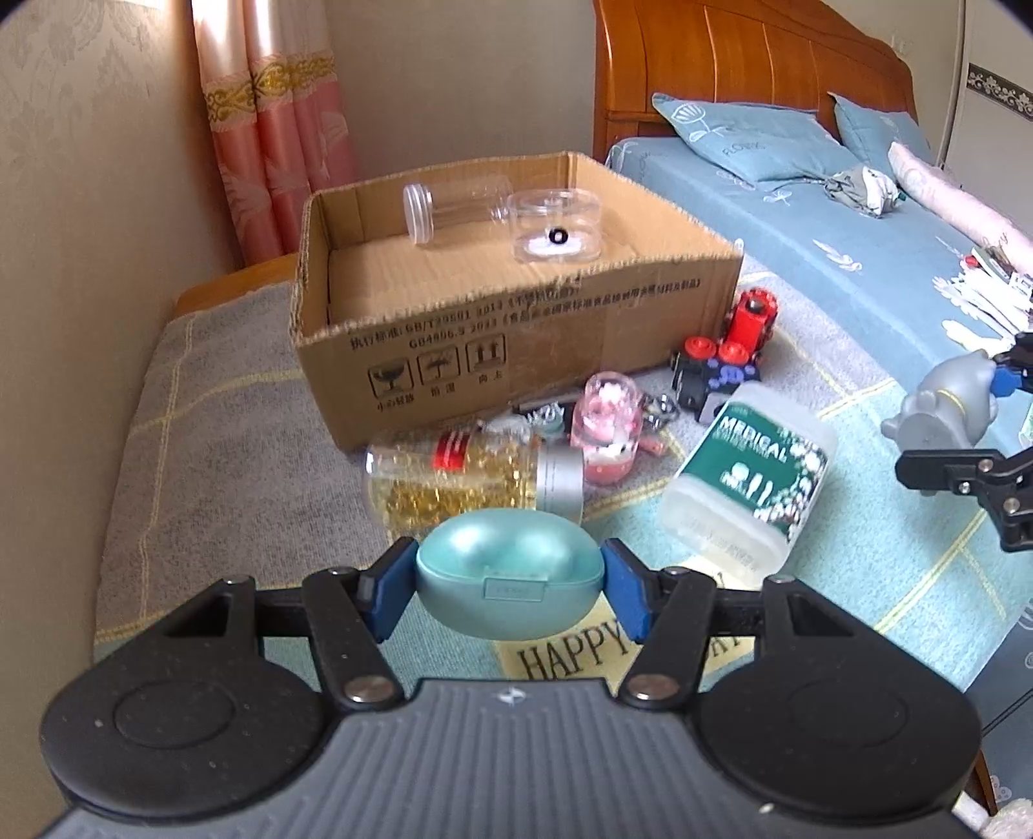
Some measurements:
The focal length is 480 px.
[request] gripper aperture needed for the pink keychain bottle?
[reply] Somewhere near 0.033 m.
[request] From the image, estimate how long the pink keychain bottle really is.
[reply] around 0.055 m
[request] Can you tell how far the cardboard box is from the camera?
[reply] It's roughly 0.212 m from the lens.
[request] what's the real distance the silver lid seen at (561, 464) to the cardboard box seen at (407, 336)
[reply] The distance is about 0.090 m.
